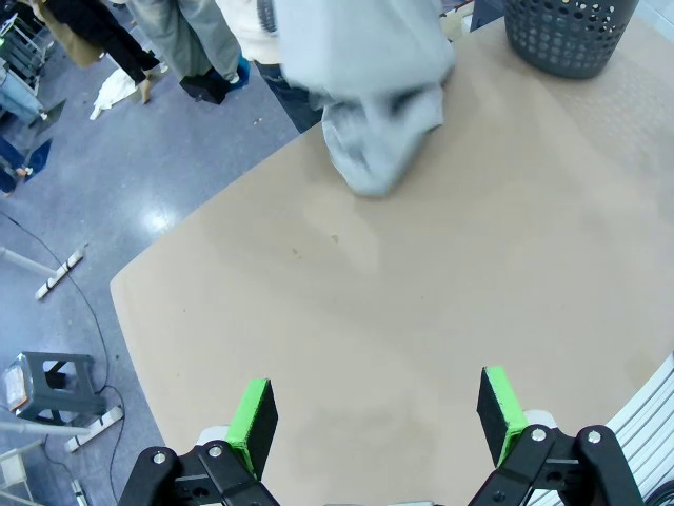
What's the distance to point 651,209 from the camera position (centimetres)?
~39.6 cm

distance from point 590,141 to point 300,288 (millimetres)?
~467 mm

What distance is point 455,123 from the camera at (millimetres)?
~511 mm

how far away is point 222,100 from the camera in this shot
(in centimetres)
~189.7 cm

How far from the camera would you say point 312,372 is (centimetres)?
~45.2 cm

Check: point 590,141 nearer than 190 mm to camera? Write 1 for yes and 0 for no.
0

